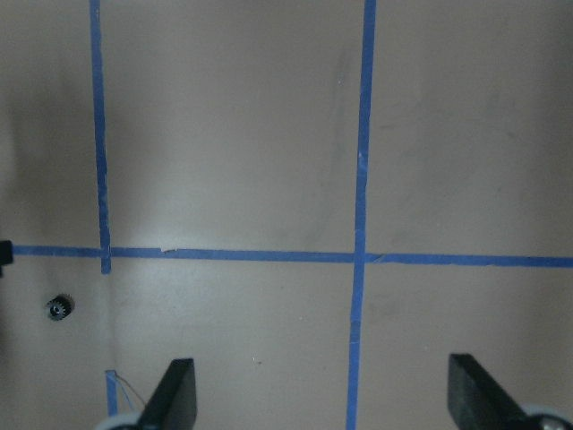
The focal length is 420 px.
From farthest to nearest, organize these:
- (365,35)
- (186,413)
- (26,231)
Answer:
(26,231) → (365,35) → (186,413)

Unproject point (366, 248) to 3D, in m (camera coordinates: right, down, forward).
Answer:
(0.088, 0.038, 0.467)

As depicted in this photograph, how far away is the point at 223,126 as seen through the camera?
44.4cm

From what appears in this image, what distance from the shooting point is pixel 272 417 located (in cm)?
50.5

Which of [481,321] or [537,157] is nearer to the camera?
[537,157]

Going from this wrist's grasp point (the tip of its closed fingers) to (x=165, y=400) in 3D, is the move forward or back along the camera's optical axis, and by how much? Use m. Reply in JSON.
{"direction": "back", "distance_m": 0.044}

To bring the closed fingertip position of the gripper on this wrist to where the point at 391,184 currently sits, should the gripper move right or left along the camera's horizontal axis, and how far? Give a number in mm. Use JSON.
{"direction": "right", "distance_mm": 101}

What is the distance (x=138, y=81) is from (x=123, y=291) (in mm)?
234

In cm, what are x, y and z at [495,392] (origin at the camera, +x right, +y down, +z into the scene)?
(5.8, 5.0, 11.7)

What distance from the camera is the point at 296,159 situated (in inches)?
17.70

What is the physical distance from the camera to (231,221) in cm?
46.2

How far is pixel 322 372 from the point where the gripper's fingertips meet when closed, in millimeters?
359

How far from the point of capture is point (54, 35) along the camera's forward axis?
0.427 meters

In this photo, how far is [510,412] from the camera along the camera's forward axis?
110 millimetres

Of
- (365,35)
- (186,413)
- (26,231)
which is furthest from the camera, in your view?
(26,231)

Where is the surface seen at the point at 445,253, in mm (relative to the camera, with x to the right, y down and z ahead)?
(176, 44, 468)

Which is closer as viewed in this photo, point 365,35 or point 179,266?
point 365,35

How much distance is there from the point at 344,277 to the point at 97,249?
0.920 feet

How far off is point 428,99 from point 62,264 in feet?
1.452

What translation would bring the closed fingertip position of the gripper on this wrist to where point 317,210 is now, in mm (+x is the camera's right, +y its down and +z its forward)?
(20, -63, 300)

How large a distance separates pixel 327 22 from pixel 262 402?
43.5 centimetres

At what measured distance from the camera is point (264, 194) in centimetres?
45.7

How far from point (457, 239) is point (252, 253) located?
0.750 feet

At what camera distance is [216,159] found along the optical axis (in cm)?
45.0

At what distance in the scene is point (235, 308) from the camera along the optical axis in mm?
480

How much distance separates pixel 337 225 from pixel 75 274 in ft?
0.994

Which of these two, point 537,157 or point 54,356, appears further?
point 54,356
